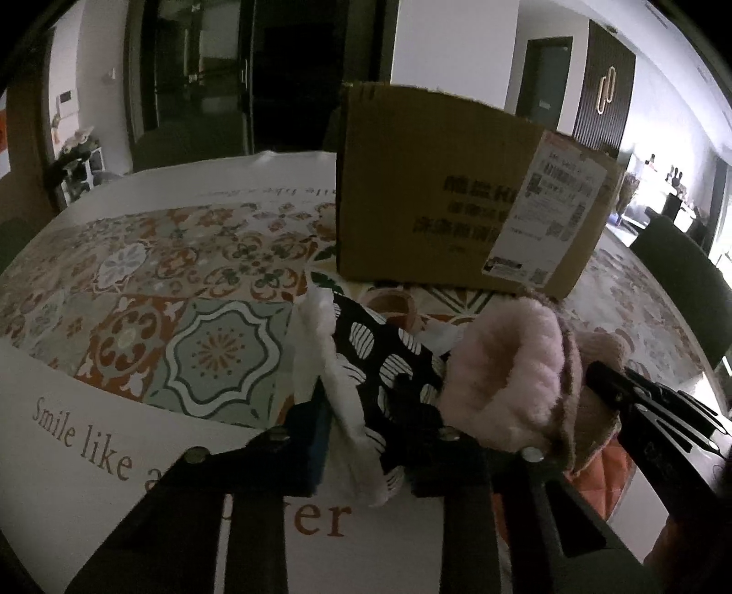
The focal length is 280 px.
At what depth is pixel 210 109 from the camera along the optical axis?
1.12 m

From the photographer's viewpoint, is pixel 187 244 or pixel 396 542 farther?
pixel 187 244

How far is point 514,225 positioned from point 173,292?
0.29 m

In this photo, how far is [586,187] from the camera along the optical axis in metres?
0.15

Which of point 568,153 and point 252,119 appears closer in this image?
point 568,153

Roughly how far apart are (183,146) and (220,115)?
12.9cm

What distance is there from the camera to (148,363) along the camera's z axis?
0.16 metres

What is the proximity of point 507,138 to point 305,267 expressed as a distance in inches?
7.53

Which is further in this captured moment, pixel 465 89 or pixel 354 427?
pixel 465 89

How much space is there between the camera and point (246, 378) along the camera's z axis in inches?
6.30

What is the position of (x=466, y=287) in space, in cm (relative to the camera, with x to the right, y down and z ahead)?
(8.9, -2.1, 22.9)

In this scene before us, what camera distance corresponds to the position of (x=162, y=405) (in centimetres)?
13.7

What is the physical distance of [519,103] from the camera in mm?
2320

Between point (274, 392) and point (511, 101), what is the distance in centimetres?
391.7

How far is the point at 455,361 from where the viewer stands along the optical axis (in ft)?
0.45

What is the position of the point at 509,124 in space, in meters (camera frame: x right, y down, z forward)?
(0.093, -0.118, 0.130)

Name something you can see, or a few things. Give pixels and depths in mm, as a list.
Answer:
- box (435, 197): 173 mm
- patterned tablecloth (206, 347): 173 mm

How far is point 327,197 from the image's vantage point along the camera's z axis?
360 millimetres
